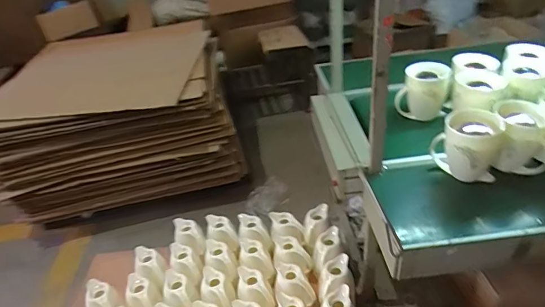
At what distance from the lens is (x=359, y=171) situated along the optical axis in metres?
1.361

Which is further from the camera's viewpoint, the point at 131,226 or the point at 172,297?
the point at 131,226

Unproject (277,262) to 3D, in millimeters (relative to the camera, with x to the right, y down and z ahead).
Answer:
(23, 461, 1675)

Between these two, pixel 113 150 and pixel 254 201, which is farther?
pixel 254 201

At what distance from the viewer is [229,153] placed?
7.516ft

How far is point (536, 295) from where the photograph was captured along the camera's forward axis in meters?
1.546

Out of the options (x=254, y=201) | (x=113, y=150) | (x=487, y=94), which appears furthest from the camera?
(x=254, y=201)

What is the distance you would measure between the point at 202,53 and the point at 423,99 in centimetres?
166.8

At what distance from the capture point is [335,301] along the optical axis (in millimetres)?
1411

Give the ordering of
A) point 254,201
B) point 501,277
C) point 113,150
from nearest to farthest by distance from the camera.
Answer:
point 501,277 < point 113,150 < point 254,201

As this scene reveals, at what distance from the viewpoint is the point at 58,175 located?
213.4cm

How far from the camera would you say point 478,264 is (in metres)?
1.148

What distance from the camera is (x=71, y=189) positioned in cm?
219.1

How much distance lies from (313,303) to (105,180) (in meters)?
1.348

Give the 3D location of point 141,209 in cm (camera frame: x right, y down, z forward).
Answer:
(-76.2, 32.8, 231.6)

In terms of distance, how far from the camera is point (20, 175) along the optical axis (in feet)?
6.836

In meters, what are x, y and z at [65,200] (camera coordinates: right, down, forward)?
(-1.139, 0.259, 2.179)

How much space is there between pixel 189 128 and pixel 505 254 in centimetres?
155.8

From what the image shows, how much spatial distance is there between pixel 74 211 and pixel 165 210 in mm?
500

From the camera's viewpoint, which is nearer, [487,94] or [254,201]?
[487,94]

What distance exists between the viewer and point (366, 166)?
1338 millimetres

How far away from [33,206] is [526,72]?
8.080 ft

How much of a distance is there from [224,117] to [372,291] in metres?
1.191
